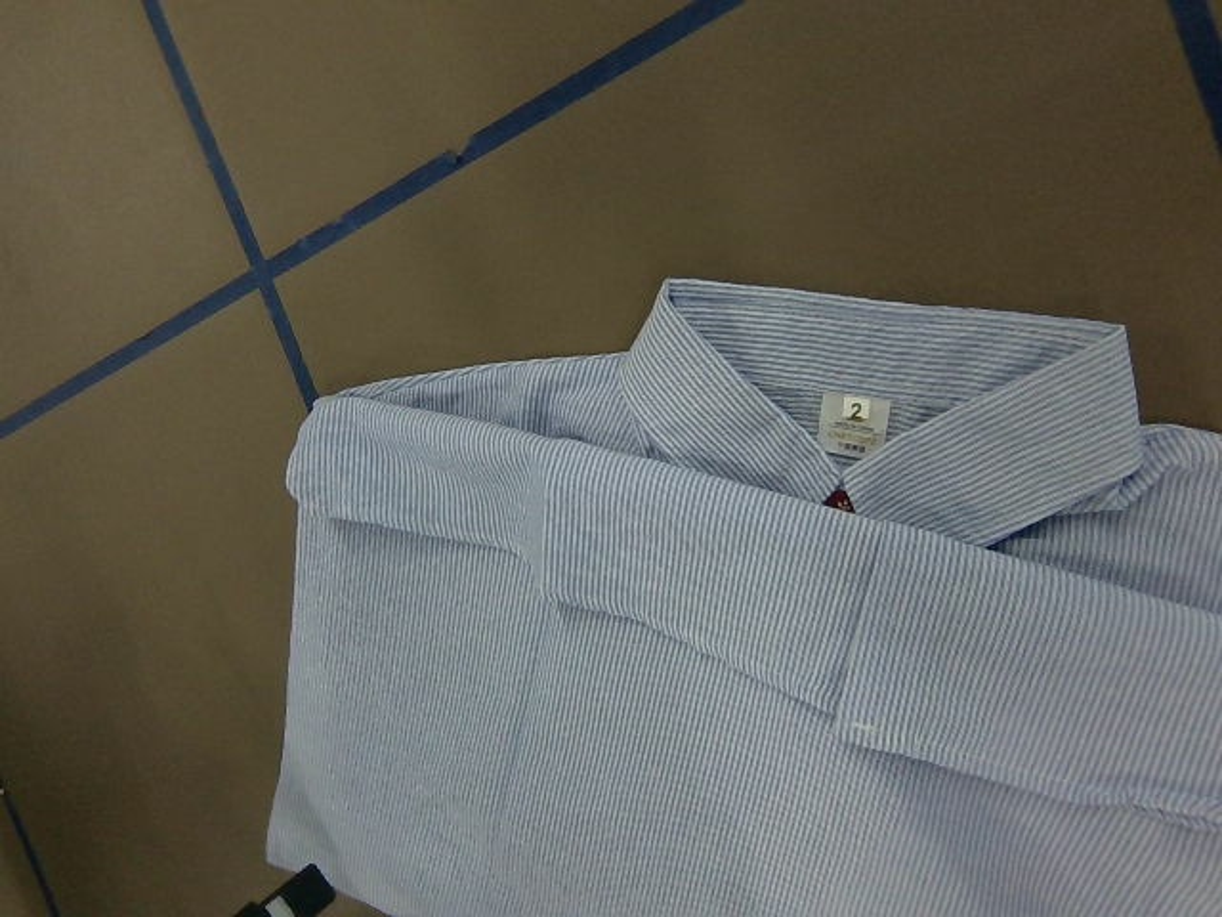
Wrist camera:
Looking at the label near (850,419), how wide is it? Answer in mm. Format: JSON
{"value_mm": 25}
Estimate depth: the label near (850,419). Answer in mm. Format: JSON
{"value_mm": 338}
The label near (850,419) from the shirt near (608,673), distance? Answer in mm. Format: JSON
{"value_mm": 151}
